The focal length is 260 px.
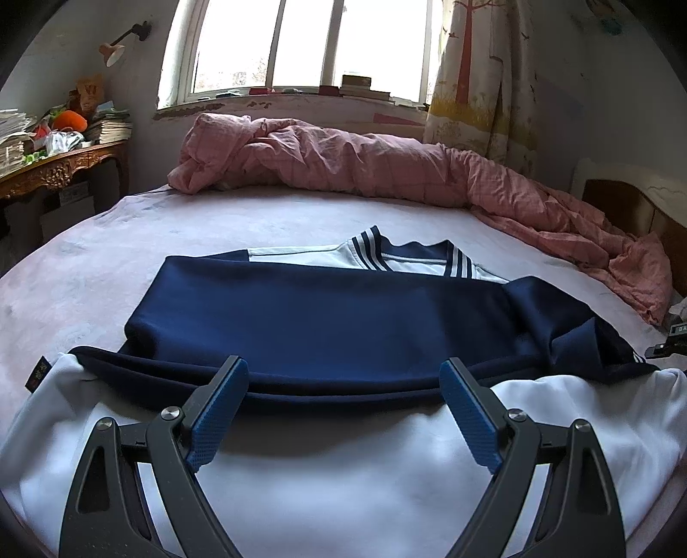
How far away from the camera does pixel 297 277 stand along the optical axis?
278 millimetres

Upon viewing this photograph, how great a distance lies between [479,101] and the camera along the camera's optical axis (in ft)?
2.375

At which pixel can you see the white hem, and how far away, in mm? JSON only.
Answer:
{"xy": [344, 464], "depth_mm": 121}

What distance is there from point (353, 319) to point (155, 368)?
169 mm

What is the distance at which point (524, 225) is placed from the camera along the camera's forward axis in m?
0.626

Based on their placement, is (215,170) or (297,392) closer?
(297,392)

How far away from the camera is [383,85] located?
37.63 inches

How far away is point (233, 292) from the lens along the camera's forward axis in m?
0.247

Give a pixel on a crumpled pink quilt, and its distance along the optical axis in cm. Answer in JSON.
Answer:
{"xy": [387, 168], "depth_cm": 70.7}

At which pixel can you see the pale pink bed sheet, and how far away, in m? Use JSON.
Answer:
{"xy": [129, 241], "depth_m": 0.338}

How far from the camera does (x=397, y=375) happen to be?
18.6cm

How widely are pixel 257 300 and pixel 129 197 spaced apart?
680 mm

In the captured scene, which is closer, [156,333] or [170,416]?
[170,416]

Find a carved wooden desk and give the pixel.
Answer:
(56, 172)

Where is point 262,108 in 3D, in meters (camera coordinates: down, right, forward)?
(-0.730, -0.323, 0.866)

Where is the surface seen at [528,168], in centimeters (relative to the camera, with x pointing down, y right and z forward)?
(-54.4, 85.6, 90.5)

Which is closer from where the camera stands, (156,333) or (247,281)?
(156,333)

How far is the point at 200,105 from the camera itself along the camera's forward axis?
0.824 meters

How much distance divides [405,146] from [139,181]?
1.203 m

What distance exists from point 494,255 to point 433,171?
1.342ft

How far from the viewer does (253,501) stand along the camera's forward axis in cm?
9.5
